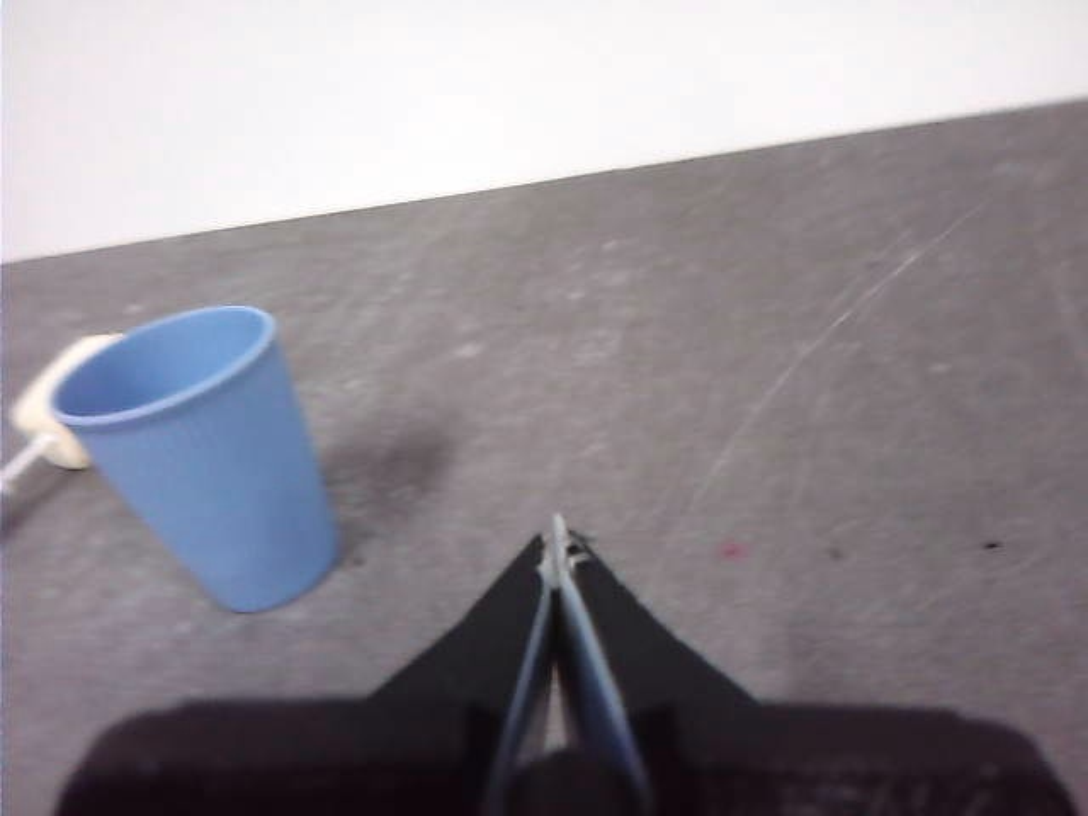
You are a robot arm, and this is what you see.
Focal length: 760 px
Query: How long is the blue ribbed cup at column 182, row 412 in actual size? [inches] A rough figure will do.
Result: 5
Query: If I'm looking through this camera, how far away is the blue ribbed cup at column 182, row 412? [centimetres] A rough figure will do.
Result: 26
